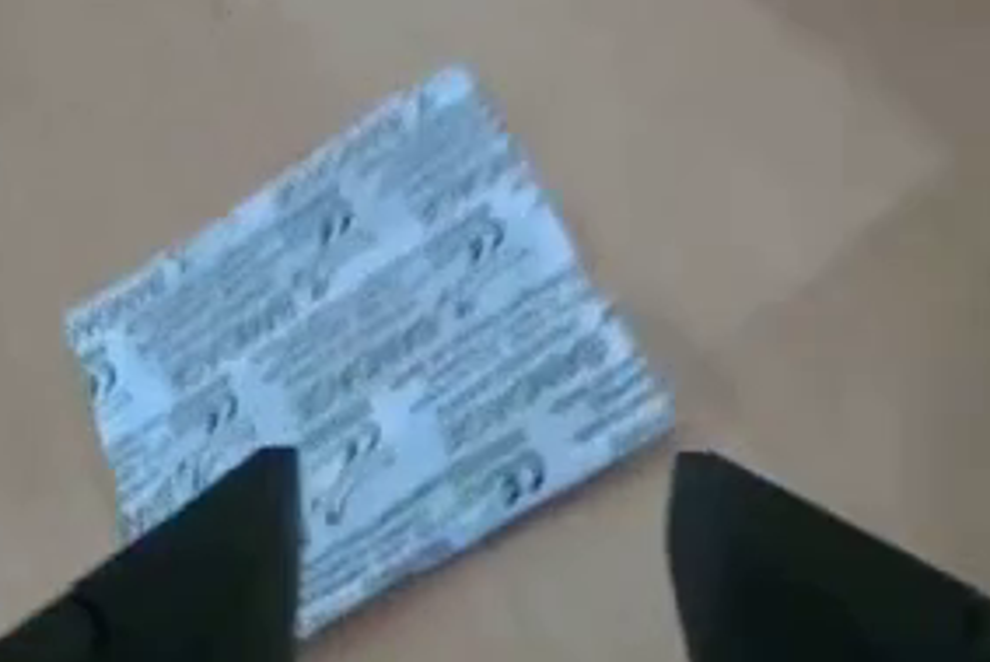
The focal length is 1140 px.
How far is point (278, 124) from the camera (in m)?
0.220
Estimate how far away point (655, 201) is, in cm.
17.4
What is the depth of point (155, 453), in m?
0.199
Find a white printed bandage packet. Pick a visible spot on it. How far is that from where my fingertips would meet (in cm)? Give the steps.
Where the fingertips would meet: at (501, 504), depth ≈ 10.9 cm
White printed bandage packet: at (376, 331), depth ≈ 18.7 cm
Ahead = object depth - fingertip depth = 18.7 - 10.9 = 7.8 cm
Right of the fingertips ≈ -1.3 cm
Down from the fingertips ≈ -1.5 cm
Straight-line distance = √(ahead² + right² + down²) = √(7.8² + (-1.3)² + (-1.5)²) = 8.0 cm
